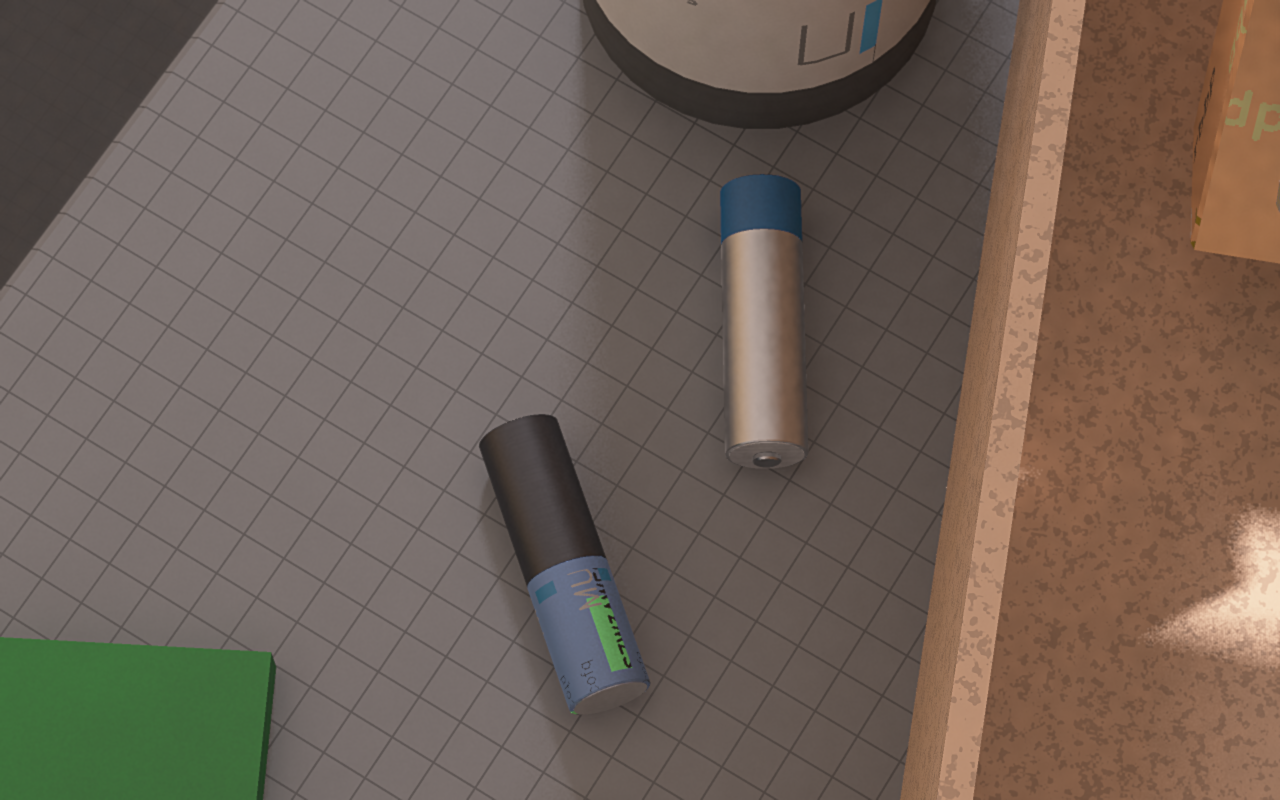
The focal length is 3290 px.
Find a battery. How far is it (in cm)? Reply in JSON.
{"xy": [564, 564], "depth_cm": 54.8}
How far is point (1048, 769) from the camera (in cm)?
54.7
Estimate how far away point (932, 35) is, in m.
0.599
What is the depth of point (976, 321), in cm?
55.6
